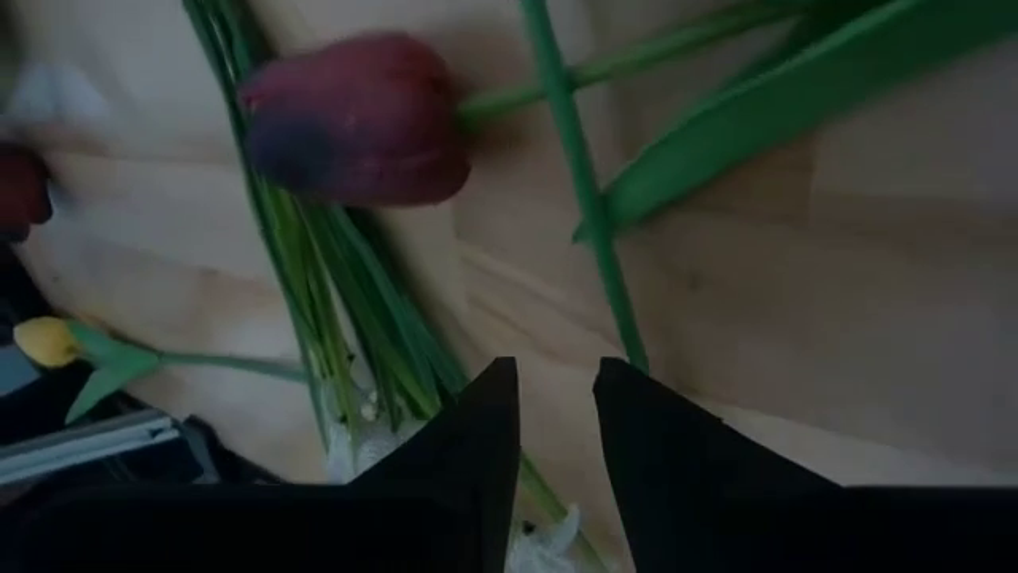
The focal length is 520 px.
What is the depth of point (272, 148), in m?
0.099
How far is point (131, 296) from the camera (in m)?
0.286
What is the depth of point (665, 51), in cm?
8.6
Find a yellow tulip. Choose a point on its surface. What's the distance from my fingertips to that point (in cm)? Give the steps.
Where the fingertips would meet: pixel (563, 377), depth: about 10.9 cm
Yellow tulip: pixel (43, 339), depth: about 34.7 cm
Forward = object depth - fingertip depth = 34.7 - 10.9 = 23.8 cm
Right of the fingertips: about -32.9 cm
Down from the fingertips: about 1.6 cm
Total distance = sqrt(forward^2 + right^2 + down^2) = sqrt(23.8^2 + (-32.9)^2 + 1.6^2) = 40.6 cm
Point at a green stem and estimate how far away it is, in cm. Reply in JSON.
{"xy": [644, 48], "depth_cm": 8.8}
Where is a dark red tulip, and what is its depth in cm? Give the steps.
Position in the image: (355, 142)
Edge pixels: (247, 149), (453, 108)
Apparent size = sqrt((453 - 247)^2 + (149 - 108)^2) = 210 px
Real size: about 4.1 cm
Depth = focal length * real size / apparent size = 520 * 4.1 / 210 = 10.2 cm
